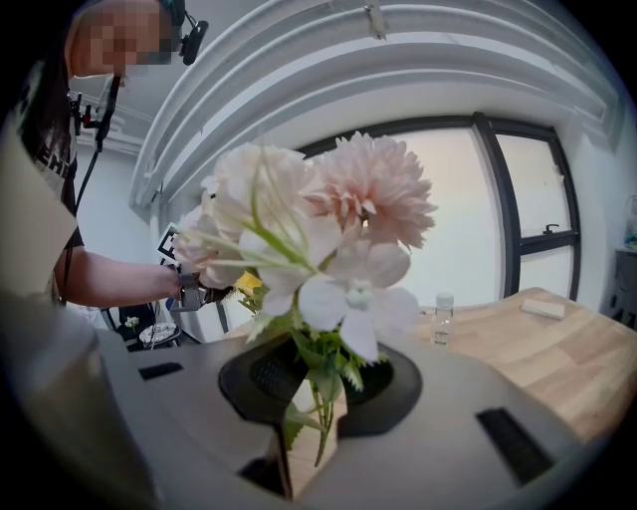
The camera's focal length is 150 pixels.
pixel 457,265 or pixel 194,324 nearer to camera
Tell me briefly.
Going with pixel 457,265.
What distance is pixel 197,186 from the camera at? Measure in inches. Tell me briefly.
Estimated at 46.3 in.
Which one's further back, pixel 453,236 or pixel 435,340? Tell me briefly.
I'd go with pixel 453,236.
